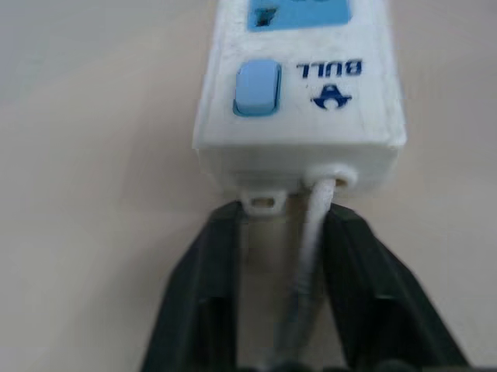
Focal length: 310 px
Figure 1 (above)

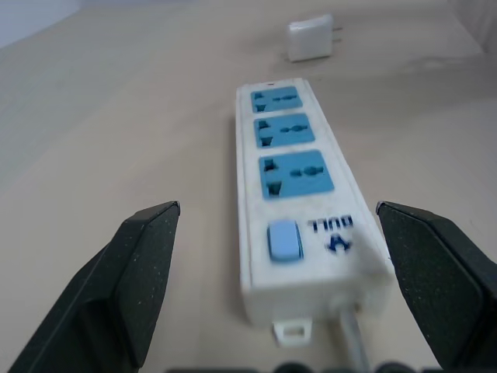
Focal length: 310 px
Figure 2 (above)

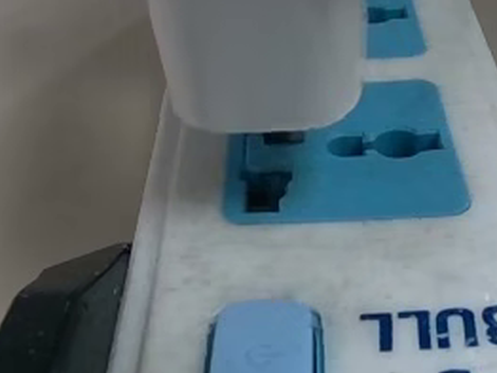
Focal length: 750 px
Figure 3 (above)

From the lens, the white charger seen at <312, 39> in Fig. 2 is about thirty-one centimetres away.
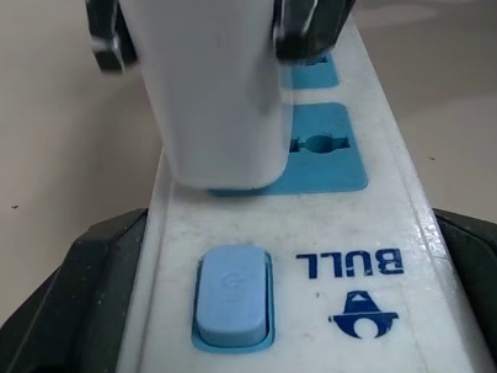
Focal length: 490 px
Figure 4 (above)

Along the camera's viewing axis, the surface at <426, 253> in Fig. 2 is eight centimetres out.
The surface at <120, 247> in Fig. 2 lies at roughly seven centimetres from the camera.
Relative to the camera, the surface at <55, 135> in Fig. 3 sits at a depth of eighteen centimetres.
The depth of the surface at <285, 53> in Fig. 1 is ten centimetres.
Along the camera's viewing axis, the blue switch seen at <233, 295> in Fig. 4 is eight centimetres out.
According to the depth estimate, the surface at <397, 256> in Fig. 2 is nine centimetres from the camera.
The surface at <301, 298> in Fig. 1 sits nine centimetres from the camera.
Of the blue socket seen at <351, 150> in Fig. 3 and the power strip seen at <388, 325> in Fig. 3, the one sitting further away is the blue socket.
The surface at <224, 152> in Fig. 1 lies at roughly nine centimetres from the camera.
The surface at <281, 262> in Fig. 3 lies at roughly nine centimetres from the camera.
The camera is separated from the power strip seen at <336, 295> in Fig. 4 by eight centimetres.
